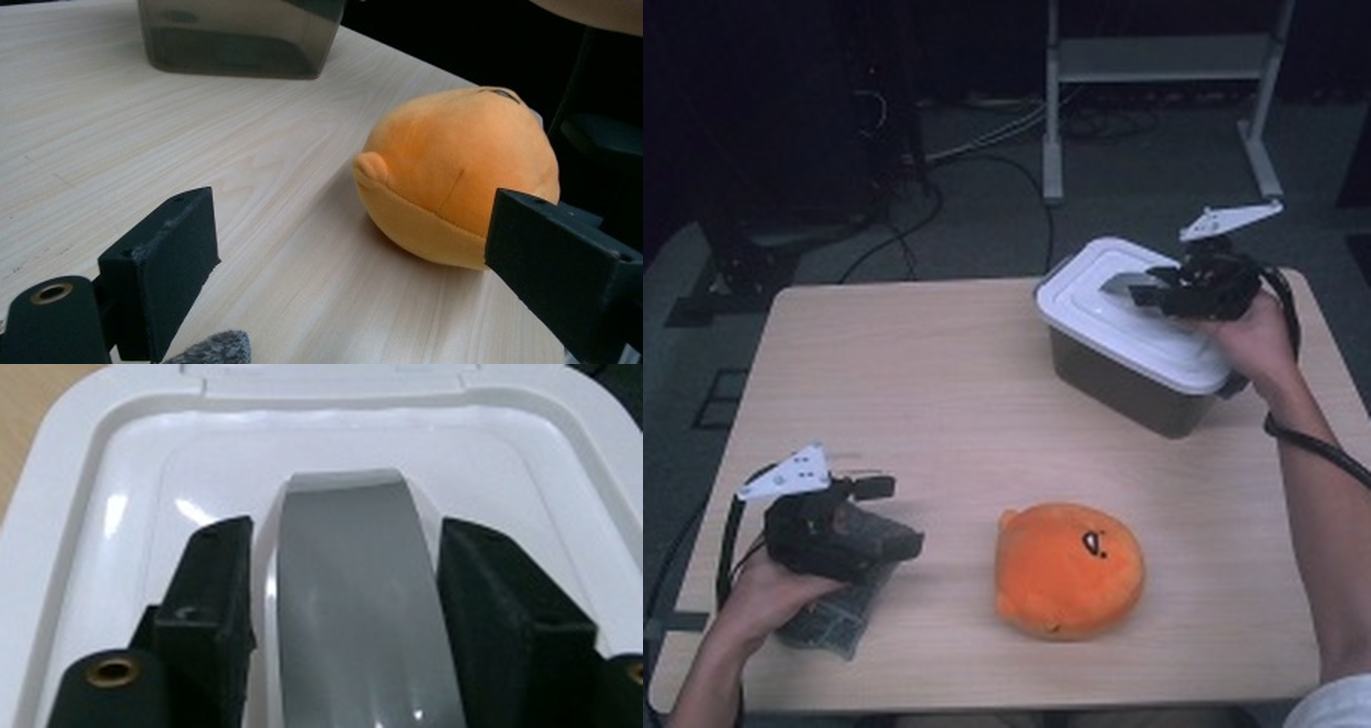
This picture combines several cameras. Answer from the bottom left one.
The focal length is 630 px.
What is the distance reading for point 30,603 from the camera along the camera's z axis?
0.123 meters

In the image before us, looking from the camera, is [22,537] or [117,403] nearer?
[22,537]

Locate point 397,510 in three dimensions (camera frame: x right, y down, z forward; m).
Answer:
(0.012, -0.006, 0.106)

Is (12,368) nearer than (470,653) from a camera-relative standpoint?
No

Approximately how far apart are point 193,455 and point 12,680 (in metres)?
0.089

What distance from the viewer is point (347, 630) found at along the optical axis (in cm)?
8.8

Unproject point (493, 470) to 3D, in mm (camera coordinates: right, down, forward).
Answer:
(49, -22, 183)

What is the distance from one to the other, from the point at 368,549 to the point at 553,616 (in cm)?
3.1

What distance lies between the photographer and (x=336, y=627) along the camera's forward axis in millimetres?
88

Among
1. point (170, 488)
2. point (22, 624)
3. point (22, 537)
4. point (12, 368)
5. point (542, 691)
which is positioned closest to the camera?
point (542, 691)

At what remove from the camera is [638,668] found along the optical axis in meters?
0.070

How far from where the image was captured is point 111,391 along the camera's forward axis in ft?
0.589

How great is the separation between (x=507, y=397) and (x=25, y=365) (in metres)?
0.333

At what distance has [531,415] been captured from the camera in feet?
0.646

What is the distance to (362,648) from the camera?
8.6 cm

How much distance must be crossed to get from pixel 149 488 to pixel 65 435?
0.027 metres

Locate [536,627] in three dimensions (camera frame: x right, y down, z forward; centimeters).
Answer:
(2.3, 0.9, 7.1)

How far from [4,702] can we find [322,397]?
0.406 feet

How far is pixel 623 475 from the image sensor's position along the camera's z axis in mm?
174

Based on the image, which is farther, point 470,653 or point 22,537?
point 22,537

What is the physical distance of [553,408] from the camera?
0.193 meters

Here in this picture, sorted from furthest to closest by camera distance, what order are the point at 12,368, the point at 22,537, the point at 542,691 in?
the point at 12,368, the point at 22,537, the point at 542,691
